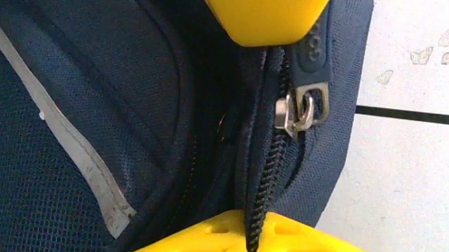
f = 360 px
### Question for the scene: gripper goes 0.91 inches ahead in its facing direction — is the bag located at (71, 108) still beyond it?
Yep

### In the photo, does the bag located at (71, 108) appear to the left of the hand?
Yep

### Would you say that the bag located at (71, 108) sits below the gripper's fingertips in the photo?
Nope

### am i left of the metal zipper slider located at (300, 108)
Yep

